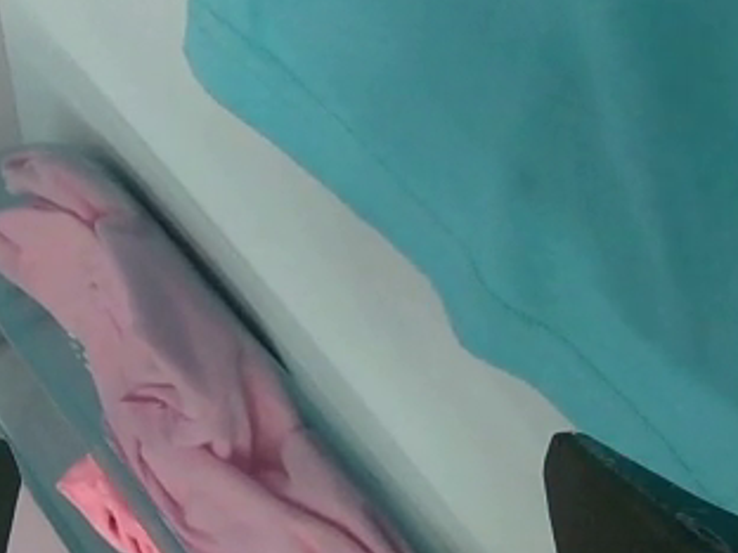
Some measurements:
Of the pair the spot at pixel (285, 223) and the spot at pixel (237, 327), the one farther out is the spot at pixel (237, 327).
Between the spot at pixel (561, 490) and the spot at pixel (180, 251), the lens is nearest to the spot at pixel (561, 490).
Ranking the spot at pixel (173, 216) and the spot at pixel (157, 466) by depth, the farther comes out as the spot at pixel (157, 466).
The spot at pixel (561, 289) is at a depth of 19.1 centimetres.
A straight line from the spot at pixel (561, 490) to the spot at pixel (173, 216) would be 22.9 centimetres long.
